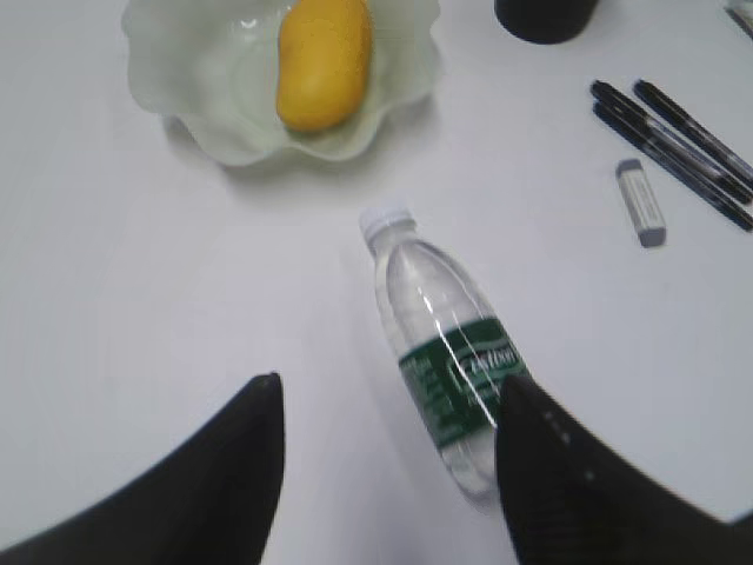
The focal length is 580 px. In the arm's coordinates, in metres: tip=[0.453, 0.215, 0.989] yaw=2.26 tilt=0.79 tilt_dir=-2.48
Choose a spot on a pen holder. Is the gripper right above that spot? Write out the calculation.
Pen holder: pixel (547, 22)
Spot straight below the gripper: (371, 486)
Offset right in the picture: about 0.131 m
Offset up in the picture: about 0.332 m
Picture right, in the arm's axes = (cos(yaw), sin(yaw)) = (cos(2.26), sin(2.26)) = (-0.636, 0.772)
Picture up, in the arm's axes = (-sin(yaw), cos(yaw)) = (-0.772, -0.636)
Move = offset right * picture right + offset up * picture up = 0.131 * (-0.636, 0.772) + 0.332 * (-0.772, -0.636) = (-0.340, -0.110) m
New position = tip + move = (0.453, 0.215) + (-0.340, -0.110) = (0.113, 0.105) m
Distance to move = sqrt((-0.340)^2 + (-0.110)^2) = 0.357 m
Lined up (within 0.02 m)? 0.357 >= 0.02, so no
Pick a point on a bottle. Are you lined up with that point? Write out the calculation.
Bottle: pixel (453, 347)
Spot straight below the gripper: (371, 486)
Offset right in the picture: about 0.041 m
Offset up in the picture: about 0.064 m
Picture right, in the arm's axes = (cos(yaw), sin(yaw)) = (cos(2.26), sin(2.26)) = (-0.636, 0.772)
Picture up, in the arm's axes = (-sin(yaw), cos(yaw)) = (-0.772, -0.636)
Move = offset right * picture right + offset up * picture up = 0.041 * (-0.636, 0.772) + 0.064 * (-0.772, -0.636) = (-0.075, -0.009) m
New position = tip + move = (0.453, 0.215) + (-0.075, -0.009) = (0.378, 0.206) m
Distance to move = sqrt((-0.075)^2 + (-0.009)^2) = 0.076 m
Lined up (within 0.02 m)? 0.076 >= 0.02, so no
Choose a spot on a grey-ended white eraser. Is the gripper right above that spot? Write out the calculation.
Grey-ended white eraser: pixel (639, 197)
Spot straight below the gripper: (371, 486)
Offset right in the picture: about 0.174 m
Offset up in the picture: about 0.178 m
Picture right, in the arm's axes = (cos(yaw), sin(yaw)) = (cos(2.26), sin(2.26)) = (-0.636, 0.772)
Picture up, in the arm's axes = (-sin(yaw), cos(yaw)) = (-0.772, -0.636)
Move = offset right * picture right + offset up * picture up = 0.174 * (-0.636, 0.772) + 0.178 * (-0.772, -0.636) = (-0.248, 0.021) m
New position = tip + move = (0.453, 0.215) + (-0.248, 0.021) = (0.205, 0.236) m
Distance to move = sqrt((-0.248)^2 + 0.021^2) = 0.249 m
Lined up (within 0.02 m)? 0.249 >= 0.02, so no
